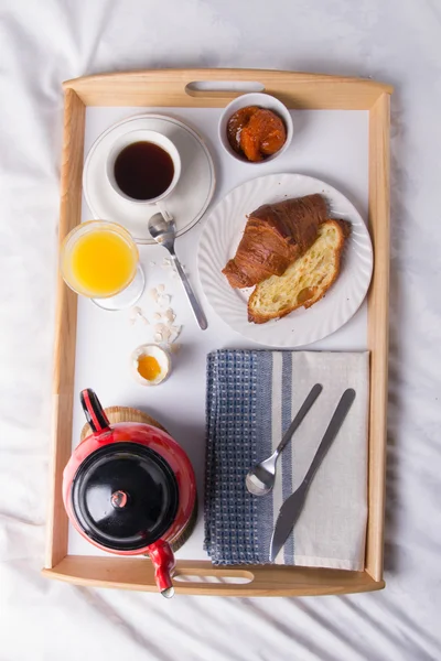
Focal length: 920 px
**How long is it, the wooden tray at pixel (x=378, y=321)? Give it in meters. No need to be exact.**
I'd say 0.60 m.

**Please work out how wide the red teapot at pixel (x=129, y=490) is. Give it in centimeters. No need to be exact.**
Around 13 cm, I'd say.

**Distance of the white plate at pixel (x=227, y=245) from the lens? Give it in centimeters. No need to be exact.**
Somewhere near 107 cm.

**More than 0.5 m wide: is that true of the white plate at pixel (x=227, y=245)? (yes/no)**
No

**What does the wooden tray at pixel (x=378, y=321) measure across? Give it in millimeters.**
Maybe 376 mm.

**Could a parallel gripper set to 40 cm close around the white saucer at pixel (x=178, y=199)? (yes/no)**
Yes

